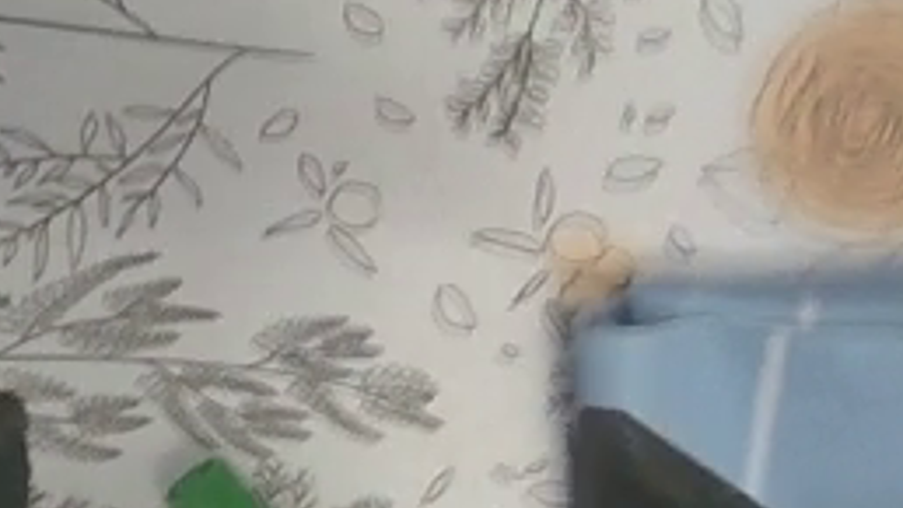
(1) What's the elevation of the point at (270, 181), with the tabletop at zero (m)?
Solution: 0.000 m
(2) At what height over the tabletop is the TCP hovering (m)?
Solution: 0.076 m
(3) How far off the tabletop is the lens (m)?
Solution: 0.215 m
